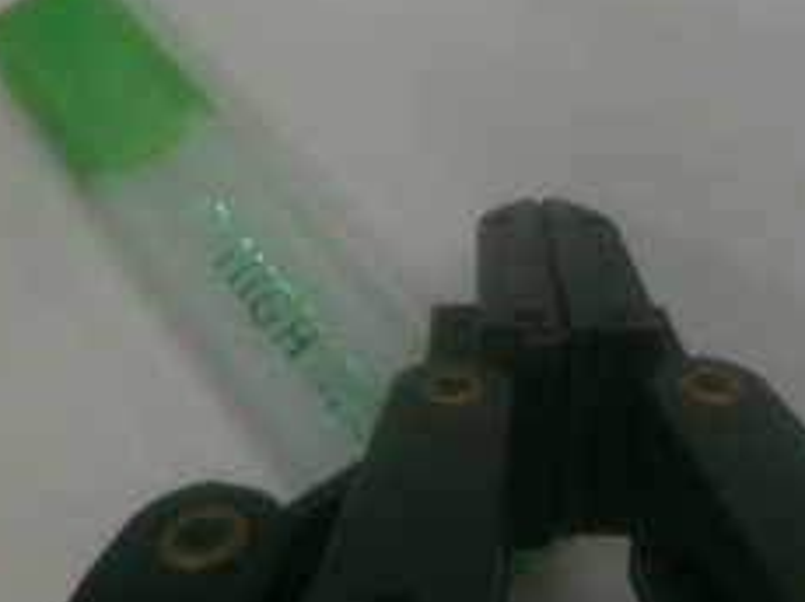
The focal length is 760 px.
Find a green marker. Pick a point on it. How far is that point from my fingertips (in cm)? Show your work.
Where the fingertips would meet: at (531, 254), depth ~ 11.2 cm
Green marker: at (232, 250), depth ~ 12.2 cm
Ahead = object depth - fingertip depth = 12.2 - 11.2 = 1.0 cm
Right of the fingertips ~ -4.7 cm
Down from the fingertips ~ 0.0 cm
Straight-line distance = sqrt(ahead**2 + right**2 + down**2) = sqrt(1.0**2 + (-4.7)**2 + 0.0**2) = 4.8 cm
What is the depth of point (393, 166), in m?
0.128
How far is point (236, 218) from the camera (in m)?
0.125
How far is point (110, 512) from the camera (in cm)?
10.7
